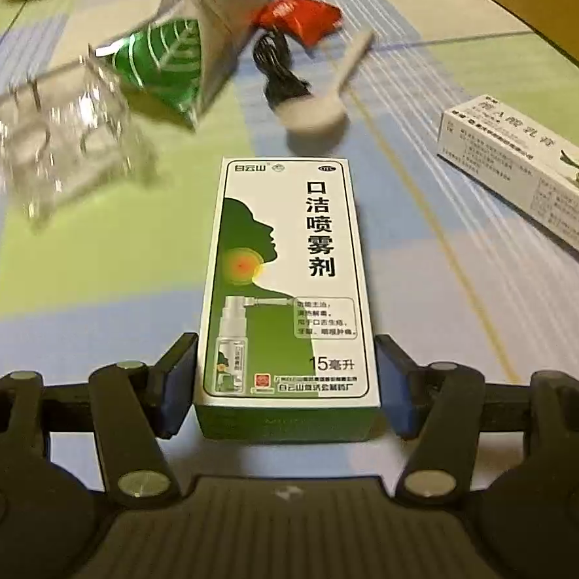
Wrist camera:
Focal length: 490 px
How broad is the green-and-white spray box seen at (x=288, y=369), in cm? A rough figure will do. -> 5 cm
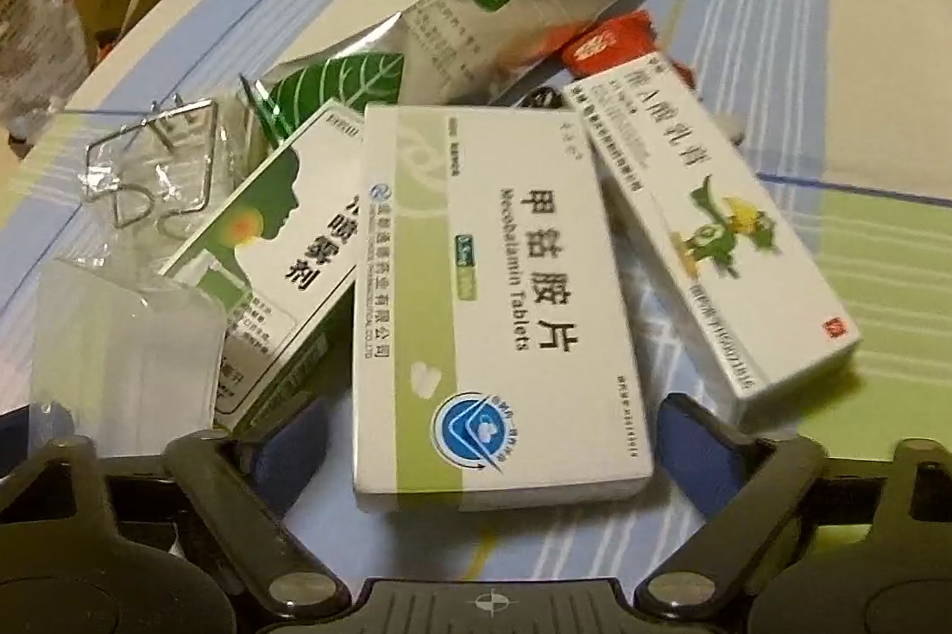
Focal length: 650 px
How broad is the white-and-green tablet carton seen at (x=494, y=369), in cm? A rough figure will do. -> 7 cm
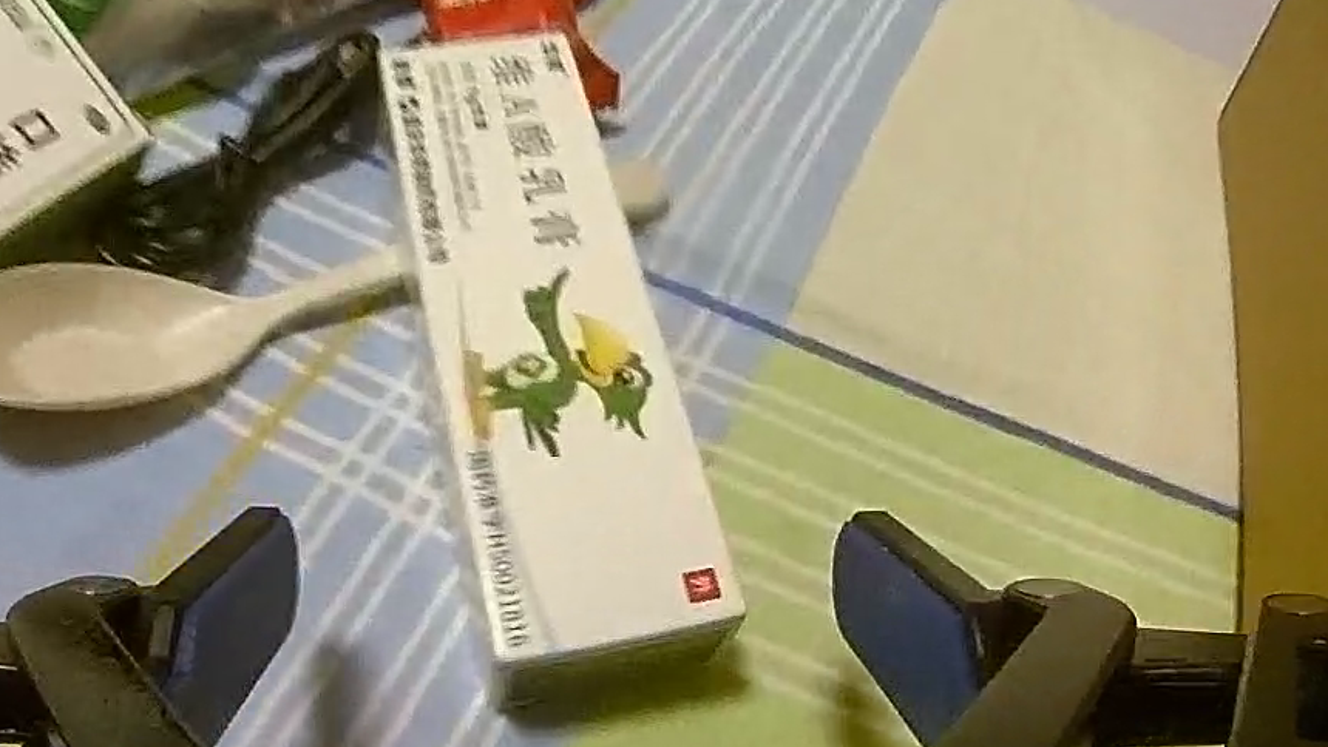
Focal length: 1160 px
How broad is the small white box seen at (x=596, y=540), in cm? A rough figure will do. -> 4 cm
